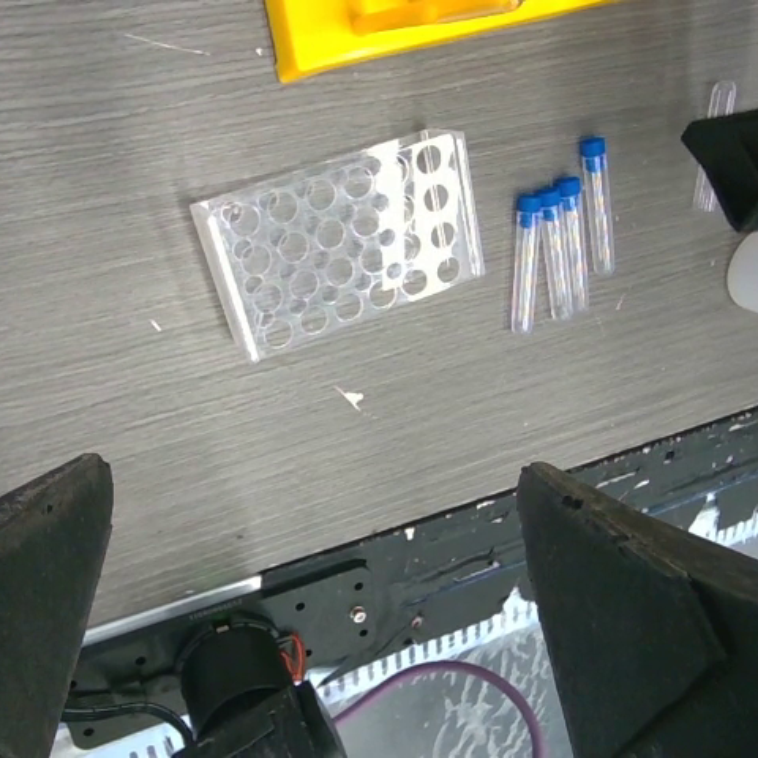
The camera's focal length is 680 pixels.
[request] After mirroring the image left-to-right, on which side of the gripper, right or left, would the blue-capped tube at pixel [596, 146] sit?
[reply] left
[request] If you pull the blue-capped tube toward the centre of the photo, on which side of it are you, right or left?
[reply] left
